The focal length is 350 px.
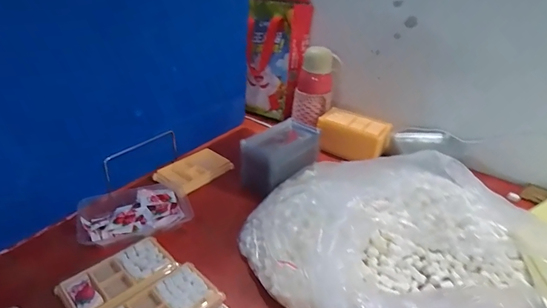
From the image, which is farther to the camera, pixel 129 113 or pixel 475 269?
pixel 129 113

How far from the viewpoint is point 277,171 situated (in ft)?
2.10

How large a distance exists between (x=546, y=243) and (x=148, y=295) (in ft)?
1.83

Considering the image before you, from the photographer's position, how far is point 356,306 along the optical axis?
40.5 cm

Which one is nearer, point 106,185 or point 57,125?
point 57,125

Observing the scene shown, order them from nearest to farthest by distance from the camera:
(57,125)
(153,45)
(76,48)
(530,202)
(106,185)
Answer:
(76,48)
(153,45)
(57,125)
(106,185)
(530,202)

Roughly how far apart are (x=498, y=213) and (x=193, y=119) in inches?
21.93

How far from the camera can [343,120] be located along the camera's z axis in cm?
78.5

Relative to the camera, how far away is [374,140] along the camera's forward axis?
0.72 meters

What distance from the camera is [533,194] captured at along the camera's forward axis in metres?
0.71

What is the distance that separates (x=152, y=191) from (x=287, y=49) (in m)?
0.49

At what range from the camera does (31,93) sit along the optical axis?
0.40 m

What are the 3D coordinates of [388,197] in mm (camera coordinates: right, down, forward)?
(189, 71, 572)

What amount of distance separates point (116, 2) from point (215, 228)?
1.263 ft

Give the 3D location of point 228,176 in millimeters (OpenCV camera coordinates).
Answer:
(-90, 45, 688)

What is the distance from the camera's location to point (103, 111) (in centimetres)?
49.3

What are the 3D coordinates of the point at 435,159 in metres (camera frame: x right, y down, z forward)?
(0.270, 0.010, 0.579)

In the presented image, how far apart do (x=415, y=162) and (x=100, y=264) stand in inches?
19.83

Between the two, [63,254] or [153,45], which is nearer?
[153,45]

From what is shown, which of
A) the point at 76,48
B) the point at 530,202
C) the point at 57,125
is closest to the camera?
the point at 76,48

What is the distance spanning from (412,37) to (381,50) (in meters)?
0.07

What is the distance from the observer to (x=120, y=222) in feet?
1.77

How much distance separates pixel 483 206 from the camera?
1.779 ft
